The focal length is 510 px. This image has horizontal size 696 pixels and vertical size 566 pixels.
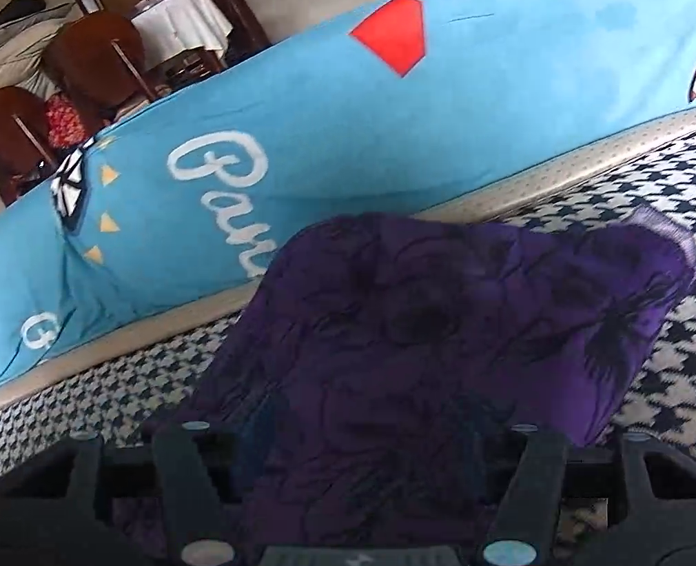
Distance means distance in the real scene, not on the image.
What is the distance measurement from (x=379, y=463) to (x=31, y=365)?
0.500 meters

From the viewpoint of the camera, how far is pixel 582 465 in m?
0.081

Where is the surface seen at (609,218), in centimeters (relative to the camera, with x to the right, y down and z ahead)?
(17.1, -4.3, 30.4)

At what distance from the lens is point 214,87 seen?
1.306 ft

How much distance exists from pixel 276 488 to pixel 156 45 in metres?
1.835

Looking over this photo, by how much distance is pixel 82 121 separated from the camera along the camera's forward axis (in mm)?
1528

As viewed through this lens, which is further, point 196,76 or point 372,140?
point 196,76

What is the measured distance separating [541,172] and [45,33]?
5.342 ft

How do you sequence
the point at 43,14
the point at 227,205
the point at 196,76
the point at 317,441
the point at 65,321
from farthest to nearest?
the point at 196,76 > the point at 43,14 > the point at 65,321 > the point at 227,205 > the point at 317,441

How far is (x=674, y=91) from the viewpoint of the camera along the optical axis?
33.4cm

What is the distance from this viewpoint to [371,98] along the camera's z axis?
0.375 m

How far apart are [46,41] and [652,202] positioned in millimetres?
1714

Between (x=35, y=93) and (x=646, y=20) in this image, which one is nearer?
(x=646, y=20)

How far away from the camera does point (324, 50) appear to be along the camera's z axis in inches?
14.58

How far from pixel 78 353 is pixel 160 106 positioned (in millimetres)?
265

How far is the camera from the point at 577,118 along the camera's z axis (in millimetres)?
357

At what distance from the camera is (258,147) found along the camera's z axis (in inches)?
15.66

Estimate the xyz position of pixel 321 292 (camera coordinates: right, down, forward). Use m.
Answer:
(-0.015, 0.005, 0.284)

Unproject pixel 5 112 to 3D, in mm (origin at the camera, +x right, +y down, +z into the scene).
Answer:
(-1151, -571, 1373)

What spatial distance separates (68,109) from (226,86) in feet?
4.837

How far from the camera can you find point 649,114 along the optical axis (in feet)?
1.132

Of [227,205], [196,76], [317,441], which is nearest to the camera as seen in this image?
[317,441]

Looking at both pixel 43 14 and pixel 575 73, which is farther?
pixel 43 14
